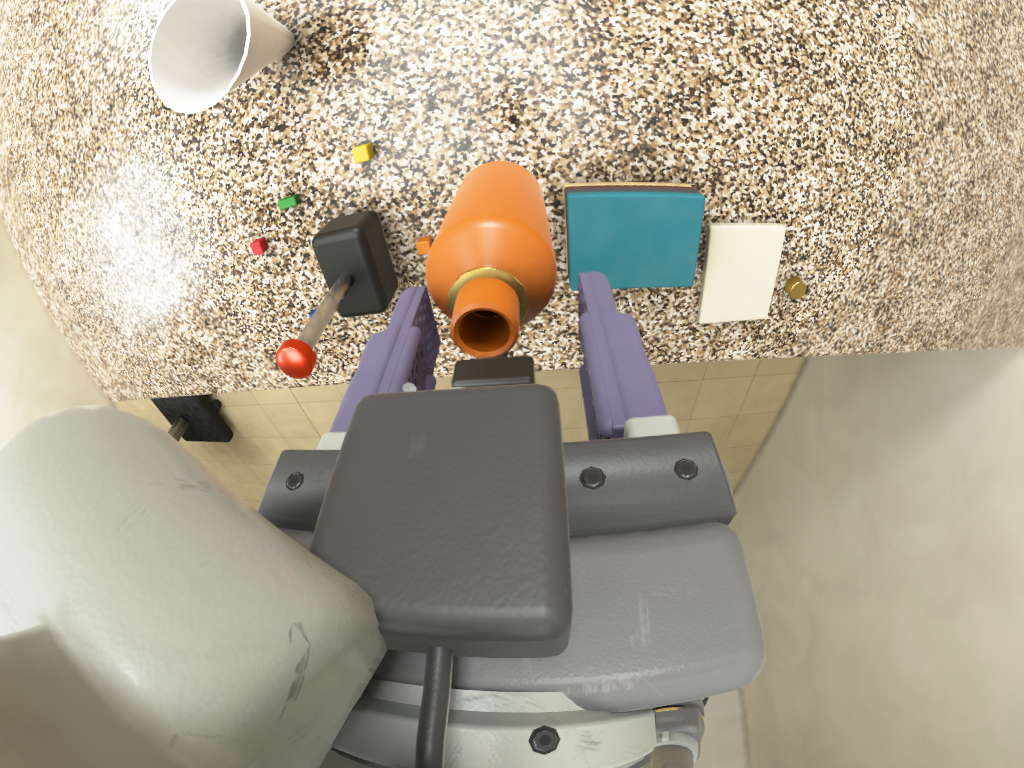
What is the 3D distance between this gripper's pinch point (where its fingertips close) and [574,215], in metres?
0.22

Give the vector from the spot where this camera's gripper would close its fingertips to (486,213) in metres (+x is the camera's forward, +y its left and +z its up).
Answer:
(-0.031, 0.006, 0.027)

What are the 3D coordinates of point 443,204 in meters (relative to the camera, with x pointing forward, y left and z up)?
(0.364, 0.068, 0.179)

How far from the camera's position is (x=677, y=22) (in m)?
0.22

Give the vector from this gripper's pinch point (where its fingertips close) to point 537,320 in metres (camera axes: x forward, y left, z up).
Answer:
(0.307, -0.033, 0.045)

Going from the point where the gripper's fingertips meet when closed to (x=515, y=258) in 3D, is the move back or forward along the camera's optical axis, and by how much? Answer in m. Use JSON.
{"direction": "back", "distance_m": 0.032}

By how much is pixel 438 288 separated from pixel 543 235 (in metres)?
0.04

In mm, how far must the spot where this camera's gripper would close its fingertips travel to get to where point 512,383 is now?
103

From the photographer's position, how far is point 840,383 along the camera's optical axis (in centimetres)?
137.3

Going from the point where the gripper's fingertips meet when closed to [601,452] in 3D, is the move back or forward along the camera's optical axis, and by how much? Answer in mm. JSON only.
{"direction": "back", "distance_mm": 83}

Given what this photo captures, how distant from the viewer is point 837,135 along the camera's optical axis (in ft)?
0.87

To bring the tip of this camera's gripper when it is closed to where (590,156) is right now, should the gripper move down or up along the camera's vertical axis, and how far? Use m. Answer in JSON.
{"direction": "up", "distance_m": 0.184}

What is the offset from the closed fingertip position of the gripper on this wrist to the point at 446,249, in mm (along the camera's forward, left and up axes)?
(-30, 19, 14)

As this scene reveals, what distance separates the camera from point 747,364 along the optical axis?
169.4 centimetres

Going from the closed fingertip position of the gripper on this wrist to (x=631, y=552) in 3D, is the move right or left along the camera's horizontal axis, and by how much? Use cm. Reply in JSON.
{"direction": "right", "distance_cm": 2.2}

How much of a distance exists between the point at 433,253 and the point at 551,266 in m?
0.04

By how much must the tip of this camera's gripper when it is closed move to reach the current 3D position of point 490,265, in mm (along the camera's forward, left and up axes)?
(-33, 4, 7)

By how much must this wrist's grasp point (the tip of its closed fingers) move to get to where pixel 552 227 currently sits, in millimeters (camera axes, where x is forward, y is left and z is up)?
(225, -44, 129)

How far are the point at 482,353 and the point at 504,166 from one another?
115 mm

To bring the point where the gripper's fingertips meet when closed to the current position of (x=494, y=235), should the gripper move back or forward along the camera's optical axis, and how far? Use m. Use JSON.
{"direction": "back", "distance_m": 0.034}
